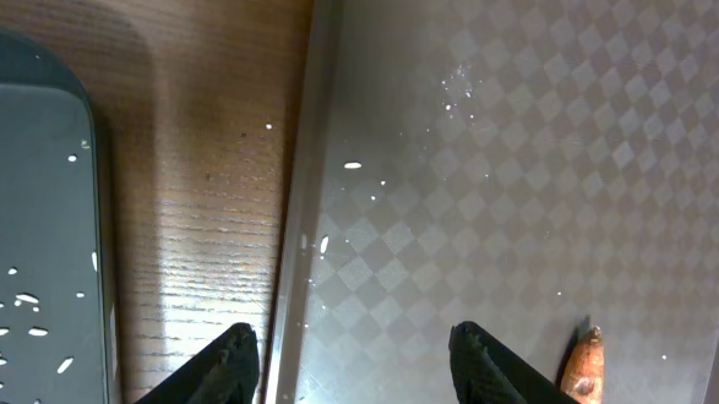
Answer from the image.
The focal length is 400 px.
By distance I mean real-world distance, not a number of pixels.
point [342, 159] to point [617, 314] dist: 18.4 centimeters
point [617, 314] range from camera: 22.7 centimeters
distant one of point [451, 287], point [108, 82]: point [451, 287]
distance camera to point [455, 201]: 18.6 centimeters
